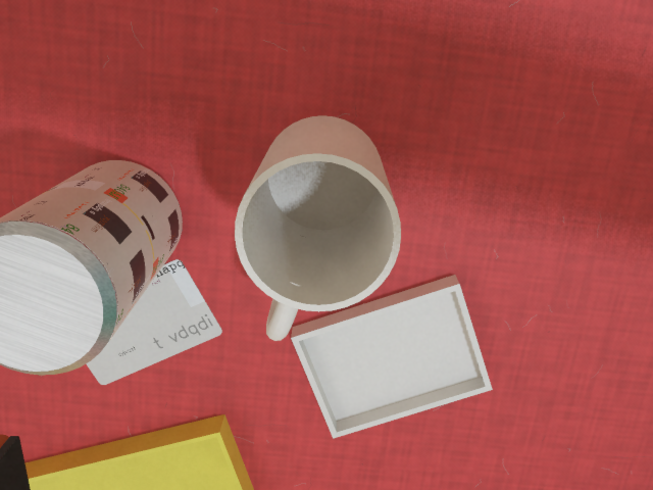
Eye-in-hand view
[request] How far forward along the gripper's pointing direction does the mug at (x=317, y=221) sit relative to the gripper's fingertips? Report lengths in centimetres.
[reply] 26 cm
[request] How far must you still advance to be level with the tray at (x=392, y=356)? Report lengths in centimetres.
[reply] 26 cm
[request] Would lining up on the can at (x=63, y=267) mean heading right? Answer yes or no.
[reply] no
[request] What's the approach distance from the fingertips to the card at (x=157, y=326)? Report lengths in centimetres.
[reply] 26 cm
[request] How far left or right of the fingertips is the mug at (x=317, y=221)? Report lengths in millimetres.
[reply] 20 mm to the left
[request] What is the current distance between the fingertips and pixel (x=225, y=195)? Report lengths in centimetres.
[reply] 27 cm
